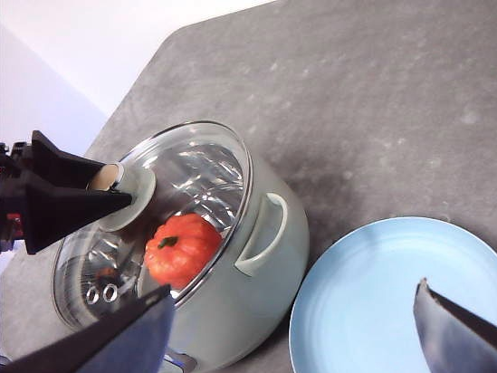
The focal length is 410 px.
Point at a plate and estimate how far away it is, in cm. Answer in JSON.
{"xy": [406, 307], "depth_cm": 37.2}
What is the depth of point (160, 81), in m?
0.896
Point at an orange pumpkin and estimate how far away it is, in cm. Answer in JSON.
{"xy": [181, 251], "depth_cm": 40.4}
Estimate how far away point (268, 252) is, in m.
0.325
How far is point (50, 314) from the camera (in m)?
0.629
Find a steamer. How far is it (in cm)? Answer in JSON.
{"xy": [260, 289], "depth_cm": 36.3}
